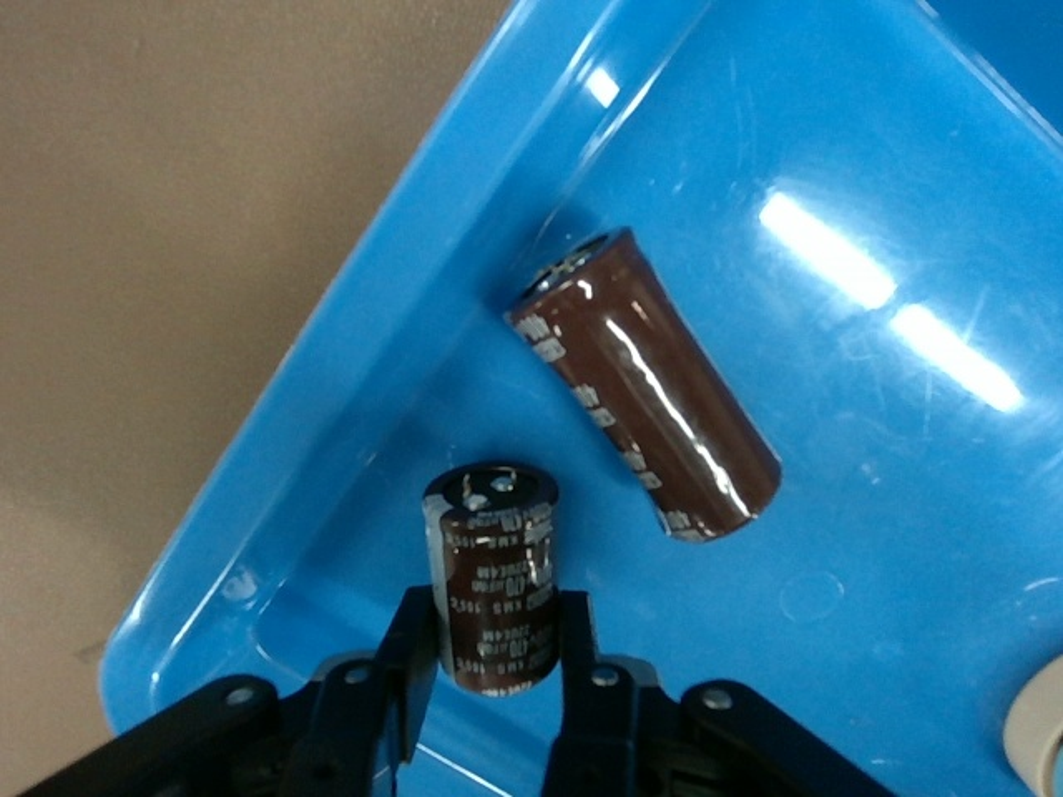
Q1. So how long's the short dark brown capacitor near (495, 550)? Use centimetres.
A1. About 5.2 cm, I think.

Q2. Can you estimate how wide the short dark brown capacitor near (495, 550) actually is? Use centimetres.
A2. The short dark brown capacitor near (495, 550): about 2.6 cm.

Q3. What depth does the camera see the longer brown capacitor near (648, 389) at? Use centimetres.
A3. About 12.0 cm.

